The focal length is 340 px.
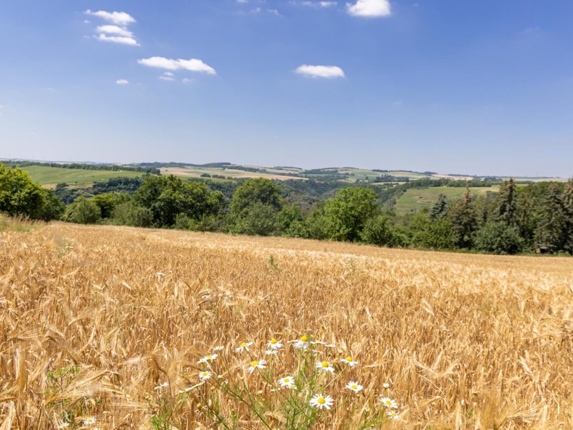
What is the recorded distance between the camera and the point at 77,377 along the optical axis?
150 centimetres

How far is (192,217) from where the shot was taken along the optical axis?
6764 cm

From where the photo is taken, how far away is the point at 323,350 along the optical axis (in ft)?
7.48

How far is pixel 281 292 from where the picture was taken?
173 inches

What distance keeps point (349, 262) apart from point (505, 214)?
8091 centimetres

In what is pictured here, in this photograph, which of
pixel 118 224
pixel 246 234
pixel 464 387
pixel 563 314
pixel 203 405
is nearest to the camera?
pixel 203 405

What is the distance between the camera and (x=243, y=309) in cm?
328

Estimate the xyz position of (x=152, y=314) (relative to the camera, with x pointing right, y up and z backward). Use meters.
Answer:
(-1.14, -0.85, -2.88)

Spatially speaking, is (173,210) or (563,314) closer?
(563,314)

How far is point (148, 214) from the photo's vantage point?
6421cm

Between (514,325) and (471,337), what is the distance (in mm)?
890

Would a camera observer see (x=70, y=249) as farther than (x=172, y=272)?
Yes

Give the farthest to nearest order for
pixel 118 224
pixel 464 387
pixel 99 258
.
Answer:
pixel 118 224 → pixel 99 258 → pixel 464 387

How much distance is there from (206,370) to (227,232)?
5528 cm

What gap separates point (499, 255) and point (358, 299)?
189 feet

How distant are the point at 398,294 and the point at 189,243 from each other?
698 inches

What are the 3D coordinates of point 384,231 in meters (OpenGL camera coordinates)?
(15.21, -2.58, -52.14)

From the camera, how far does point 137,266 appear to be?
560 cm

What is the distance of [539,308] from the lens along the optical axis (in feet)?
15.6

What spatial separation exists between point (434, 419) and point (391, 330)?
1.33 meters

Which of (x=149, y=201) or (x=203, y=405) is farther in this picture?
(x=149, y=201)

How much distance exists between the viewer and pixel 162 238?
23.8 m

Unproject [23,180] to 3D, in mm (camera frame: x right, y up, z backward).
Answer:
(-34438, 4448, -44673)
